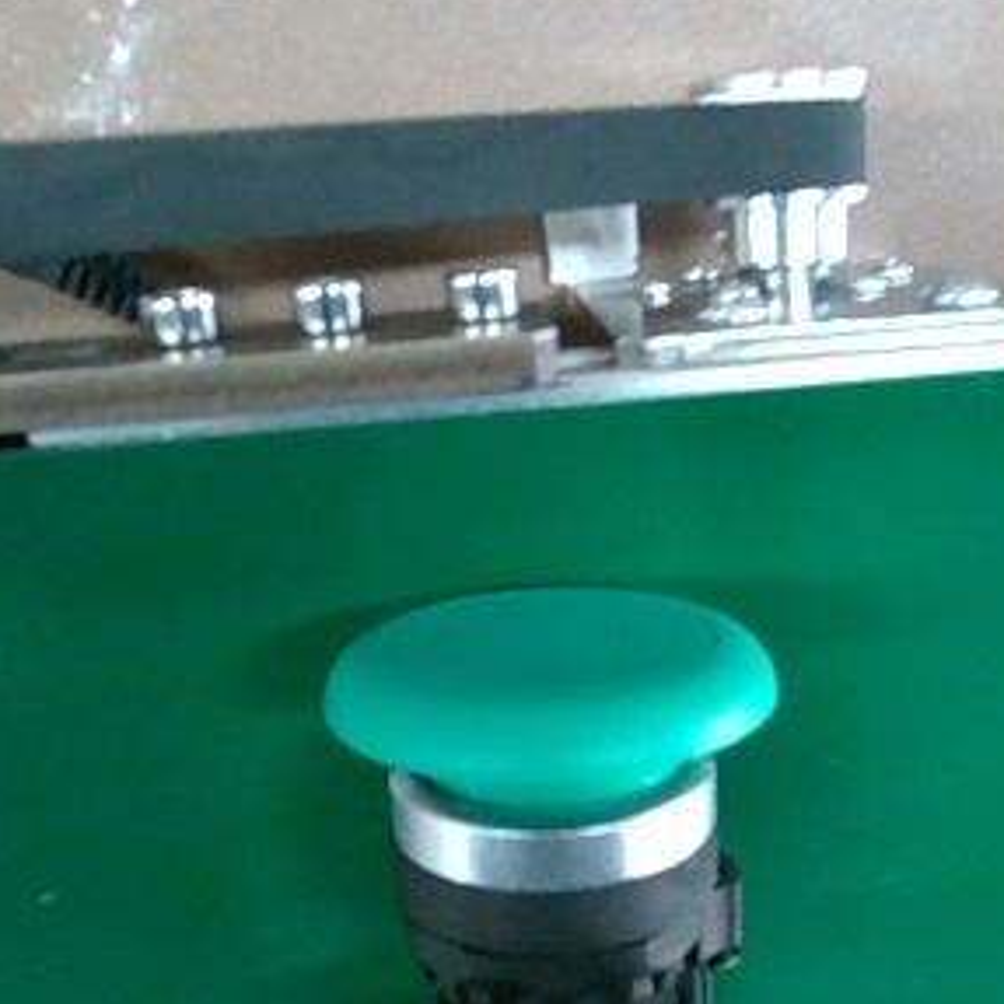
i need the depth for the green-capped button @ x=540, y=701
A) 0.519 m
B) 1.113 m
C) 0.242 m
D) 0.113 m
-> D)
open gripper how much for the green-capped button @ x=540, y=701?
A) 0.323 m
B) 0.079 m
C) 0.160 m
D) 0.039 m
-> D)
